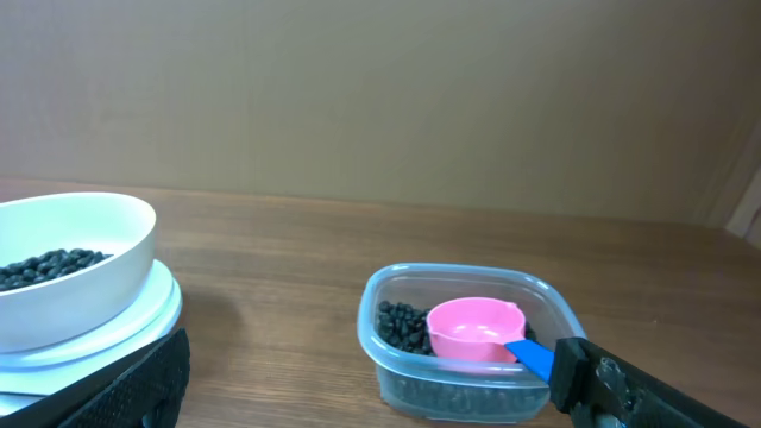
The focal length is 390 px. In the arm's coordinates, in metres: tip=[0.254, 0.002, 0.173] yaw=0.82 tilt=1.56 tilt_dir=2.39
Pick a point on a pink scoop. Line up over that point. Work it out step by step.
Pink scoop: pixel (473, 322)
Spot straight below the gripper: below the image
Error right in the image ≈ 0.089 m
Error up in the image ≈ 0.184 m
Image right, in the arm's axes = (cos(yaw), sin(yaw)) = (cos(0.82), sin(0.82)) = (0.682, 0.731)
Image up, in the arm's axes = (-sin(yaw), cos(yaw)) = (-0.731, 0.682)
Move = error right × image right + error up × image up = 0.089 × (0.682, 0.731) + 0.184 × (-0.731, 0.682) = (-0.074, 0.191) m
Target = tip + move = (0.254, 0.002) + (-0.074, 0.191) = (0.180, 0.193) m
Length of the move = √((-0.074)² + 0.191²) = 0.205 m
Already lined up (within 0.02 m)? 0.205 ≥ 0.02, so no
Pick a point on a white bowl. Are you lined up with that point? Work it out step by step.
White bowl: pixel (101, 221)
Spot straight below the gripper: below the image
Error right in the image ≈ -0.263 m
Error up in the image ≈ 0.262 m
Image right, in the arm's axes = (cos(yaw), sin(yaw)) = (cos(0.82), sin(0.82)) = (0.682, 0.731)
Image up, in the arm's axes = (-sin(yaw), cos(yaw)) = (-0.731, 0.682)
Move = error right × image right + error up × image up = -0.263 × (0.682, 0.731) + 0.262 × (-0.731, 0.682) = (-0.371, -0.014) m
Target = tip + move = (0.254, 0.002) + (-0.371, -0.014) = (-0.117, -0.012) m
Length of the move = √((-0.371)² + (-0.014)²) = 0.371 m
Lined up (within 0.02 m)? 0.371 ≥ 0.02, so no
